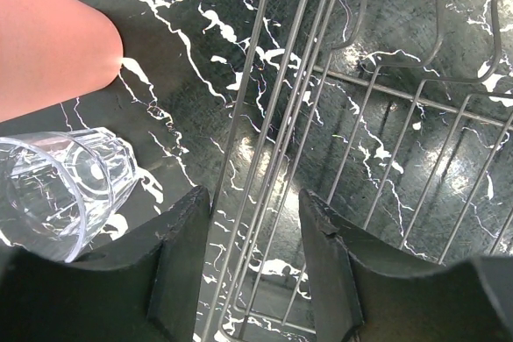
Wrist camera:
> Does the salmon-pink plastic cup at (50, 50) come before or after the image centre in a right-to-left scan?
After
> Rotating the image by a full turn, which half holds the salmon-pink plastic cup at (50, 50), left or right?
Left
